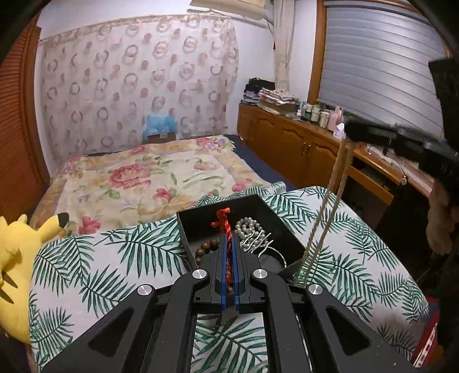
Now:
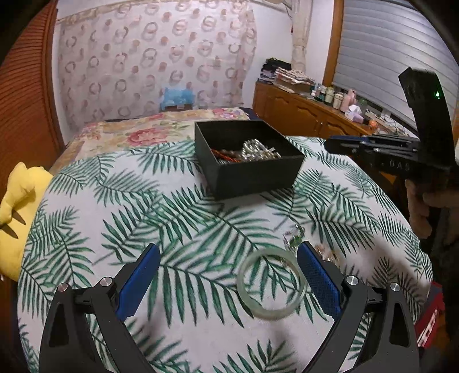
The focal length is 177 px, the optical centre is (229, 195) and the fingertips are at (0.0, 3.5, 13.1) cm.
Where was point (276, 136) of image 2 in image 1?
[275, 220]
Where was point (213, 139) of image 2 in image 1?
[199, 225]
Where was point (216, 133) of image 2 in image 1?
[201, 217]
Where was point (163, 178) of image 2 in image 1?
[150, 281]
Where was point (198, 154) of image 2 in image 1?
[184, 244]
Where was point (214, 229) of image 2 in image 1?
[214, 346]
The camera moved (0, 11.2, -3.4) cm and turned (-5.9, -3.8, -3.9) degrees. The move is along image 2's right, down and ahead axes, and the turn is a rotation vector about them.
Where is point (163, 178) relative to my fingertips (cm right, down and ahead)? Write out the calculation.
Same point in image 1: (150, 281)
Lens distortion: too large to triangulate
Estimated depth ≈ 24.4 cm
Right of the camera ≈ -9.6 cm
Down from the camera ≈ -2.4 cm
From the fingertips = (right, down, depth) - fingertips = (-9.6, -2.4, 24.4) - (0.0, 3.5, 13.1) = (-9.6, -5.9, 11.3) cm
Between the fingers? no
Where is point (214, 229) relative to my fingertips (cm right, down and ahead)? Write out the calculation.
Same point in image 1: (214, 346)
Lens distortion: too large to triangulate
Estimated depth ≈ 19.3 cm
Right of the camera = (x - centre x) × depth / focal length = (214 - 229) × 19.3 / 177 = -1.6 cm
Down from the camera = (y - centre y) × depth / focal length = (229 - 195) × 19.3 / 177 = 3.7 cm
From the fingertips = (right, down, depth) - fingertips = (-1.6, 3.7, 19.3) - (0.0, 3.5, 13.1) = (-1.6, 0.2, 6.2) cm
Between the fingers? no
